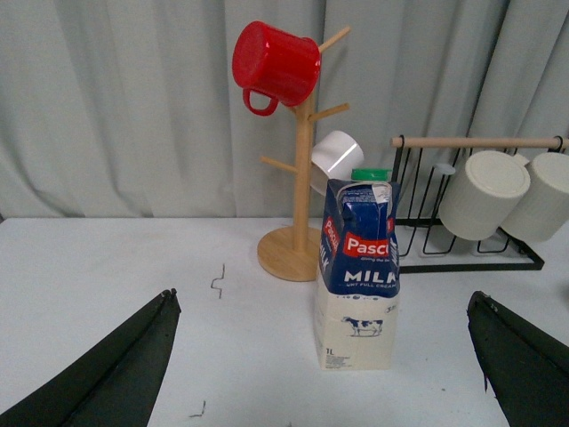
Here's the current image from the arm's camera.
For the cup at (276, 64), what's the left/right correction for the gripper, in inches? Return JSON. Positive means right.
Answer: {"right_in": -0.6}
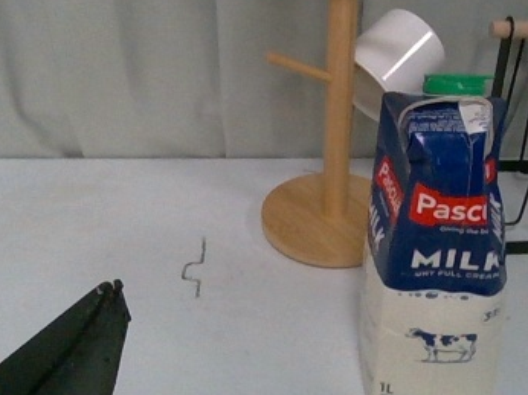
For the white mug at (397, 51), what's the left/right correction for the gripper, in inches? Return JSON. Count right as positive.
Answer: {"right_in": 2.3}
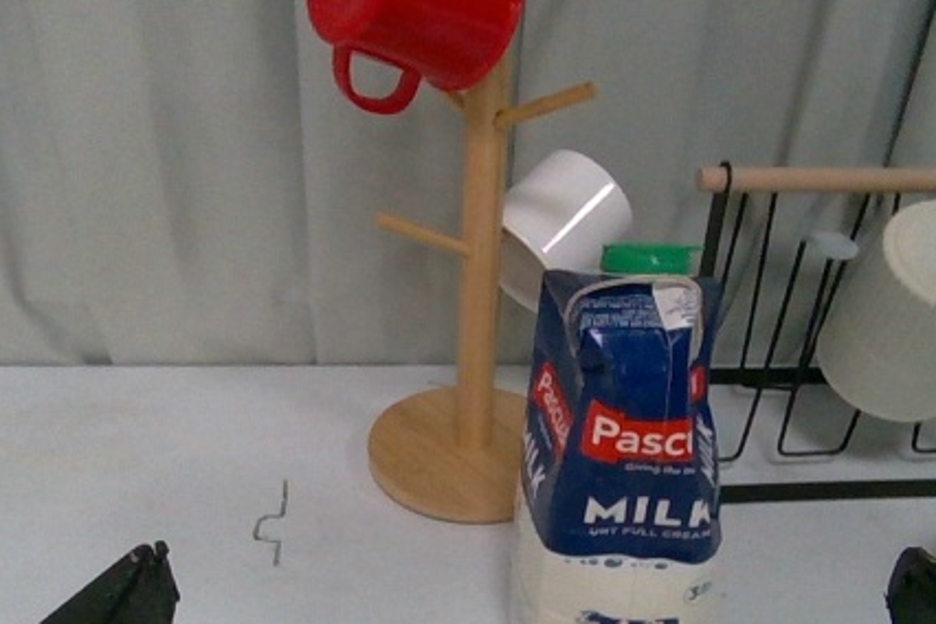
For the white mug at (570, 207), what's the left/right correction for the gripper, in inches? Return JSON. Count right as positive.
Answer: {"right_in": 2.5}
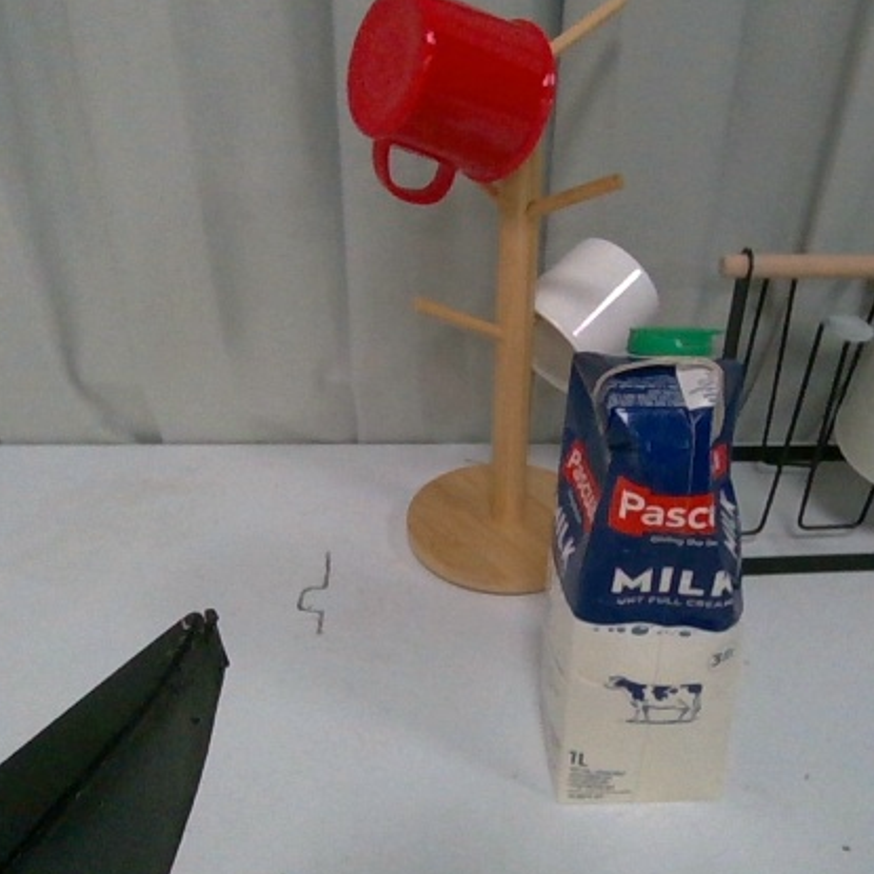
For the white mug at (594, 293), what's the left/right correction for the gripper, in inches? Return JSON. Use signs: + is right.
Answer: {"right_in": 2.3}
